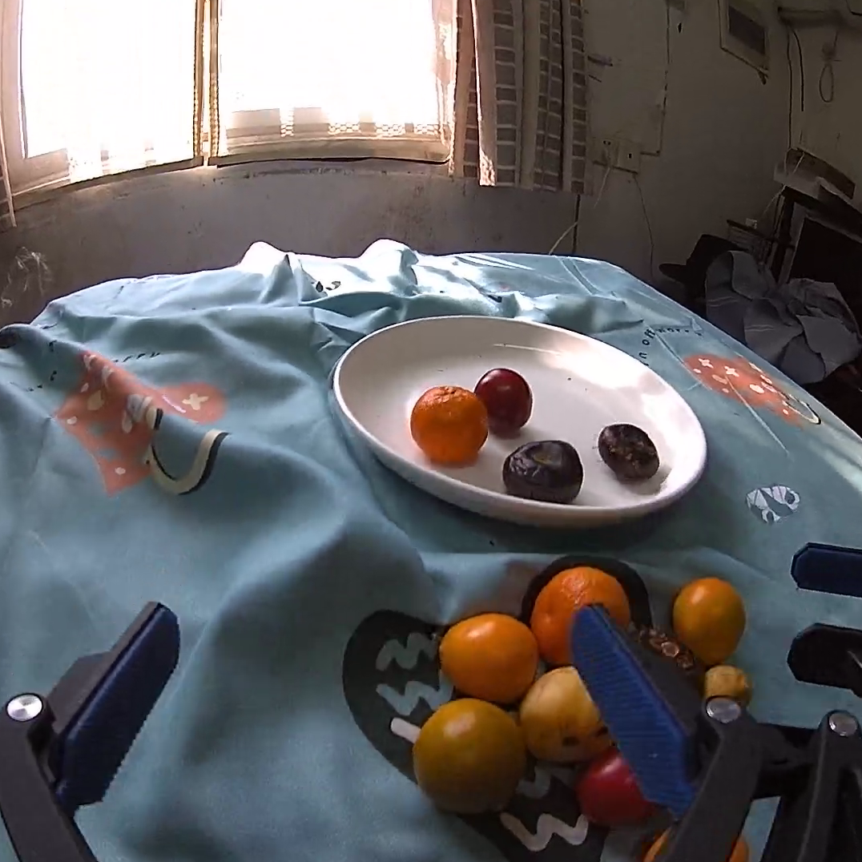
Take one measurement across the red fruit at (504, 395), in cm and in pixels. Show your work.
Real size ≈ 4.3 cm
Edges: (493, 369), (519, 430)
Apparent size = √((519 - 493)² + (430 - 369)²) = 66 px
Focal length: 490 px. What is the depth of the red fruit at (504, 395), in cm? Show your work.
Depth = focal length × real size / apparent size = 490 × 4.3 / 66 = 31.9 cm
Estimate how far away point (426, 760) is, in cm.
13.7
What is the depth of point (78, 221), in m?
0.865
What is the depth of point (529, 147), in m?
0.811
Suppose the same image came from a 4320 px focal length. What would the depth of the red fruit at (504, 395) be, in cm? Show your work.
Depth = focal length × real size / apparent size = 4320 × 4.3 / 66 = 281.5 cm
